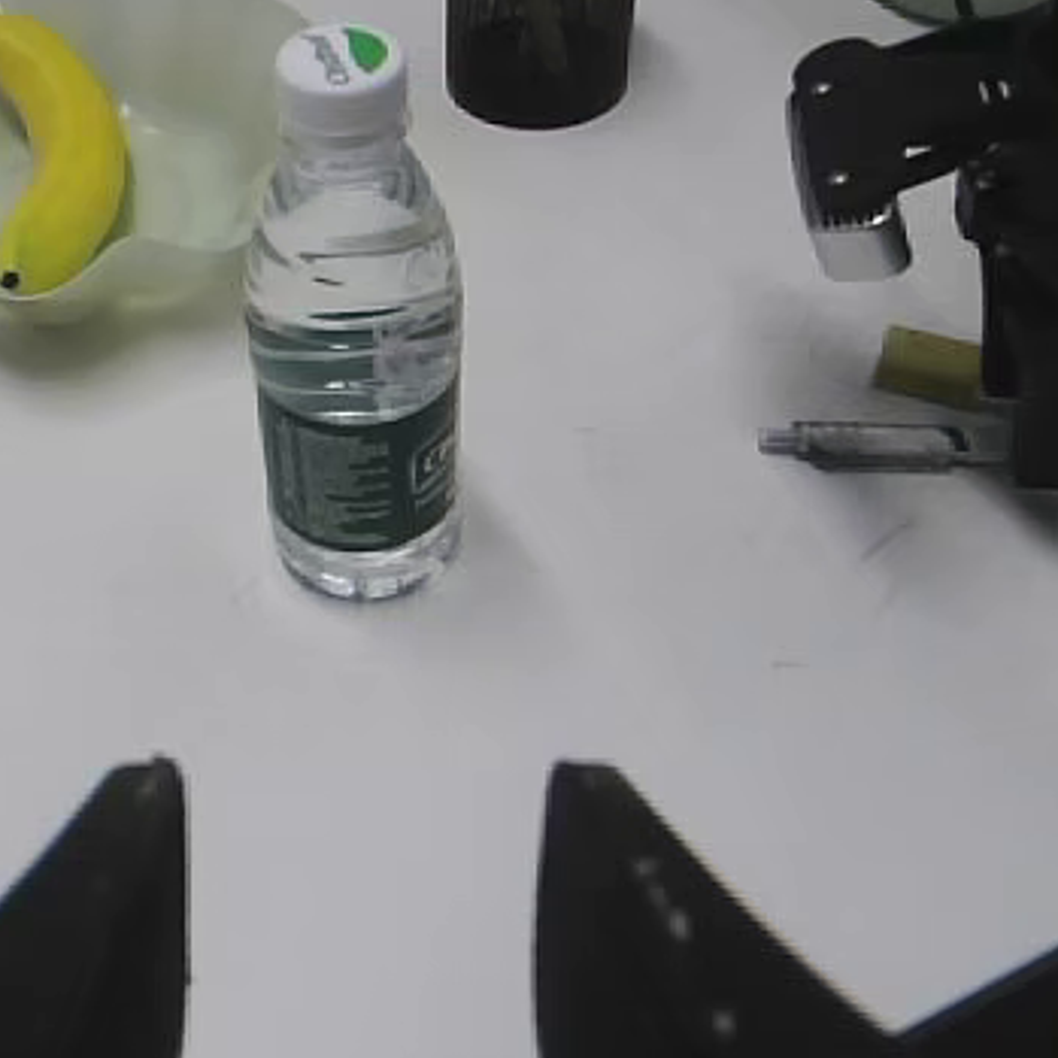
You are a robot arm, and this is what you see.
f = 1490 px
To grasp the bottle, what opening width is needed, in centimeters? 5.5 centimeters
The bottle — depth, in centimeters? 36.8 centimeters
